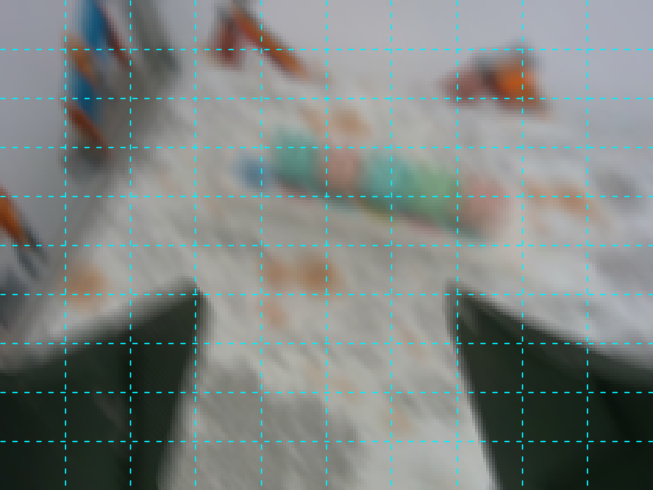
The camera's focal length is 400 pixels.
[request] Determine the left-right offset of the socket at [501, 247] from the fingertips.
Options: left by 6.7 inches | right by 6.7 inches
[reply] right by 6.7 inches
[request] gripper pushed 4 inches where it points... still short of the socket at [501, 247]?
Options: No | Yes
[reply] Yes
